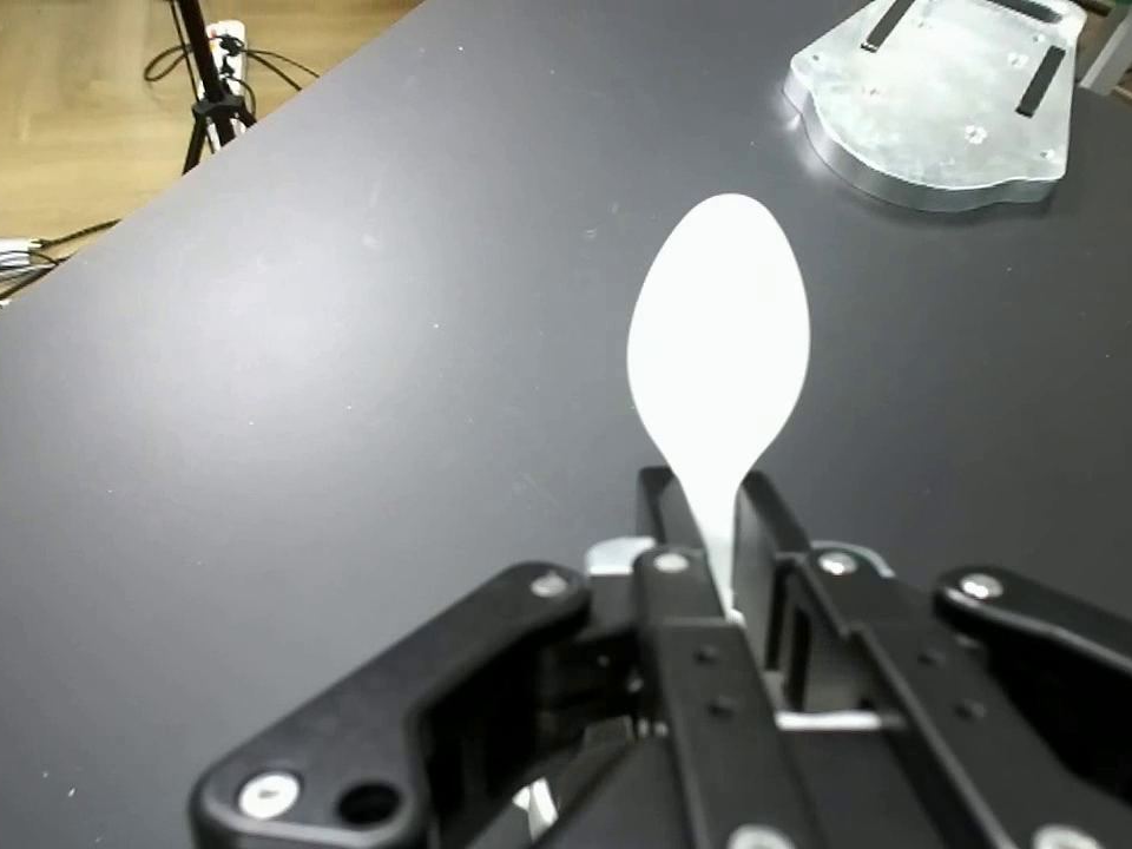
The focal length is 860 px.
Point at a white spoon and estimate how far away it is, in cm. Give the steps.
Pixel: (719, 331)
Edges: (628, 367), (786, 418)
Apparent size = √((786 − 628)² + (418 − 367)²) = 166 px
Actual size ≈ 3.2 cm
Depth = focal length × actual size ÷ apparent size = 860 × 3.2 ÷ 166 = 16.6 cm
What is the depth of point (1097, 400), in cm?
47.4
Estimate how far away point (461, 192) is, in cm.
52.0
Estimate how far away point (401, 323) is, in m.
0.461
